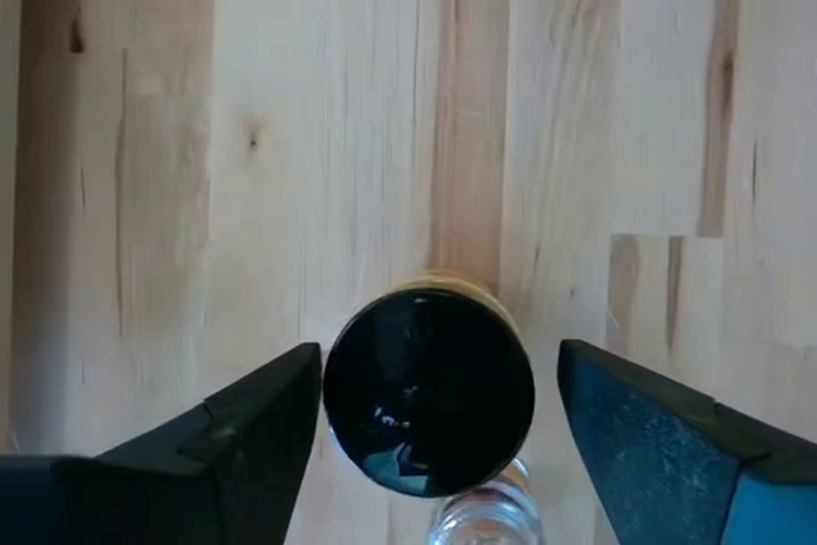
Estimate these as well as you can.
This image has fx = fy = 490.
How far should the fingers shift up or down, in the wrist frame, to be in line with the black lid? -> You need 0.8 cm down.
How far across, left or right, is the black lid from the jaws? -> That's 0.2 cm left.
